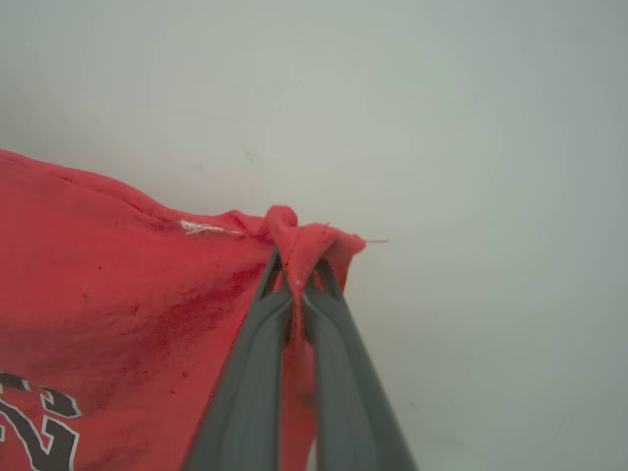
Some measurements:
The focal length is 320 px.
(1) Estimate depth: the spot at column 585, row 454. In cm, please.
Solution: 27.7 cm
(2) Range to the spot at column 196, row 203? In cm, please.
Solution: 26.1 cm
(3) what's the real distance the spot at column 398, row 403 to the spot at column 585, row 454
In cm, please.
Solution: 16.5 cm
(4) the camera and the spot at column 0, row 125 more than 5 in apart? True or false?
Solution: True
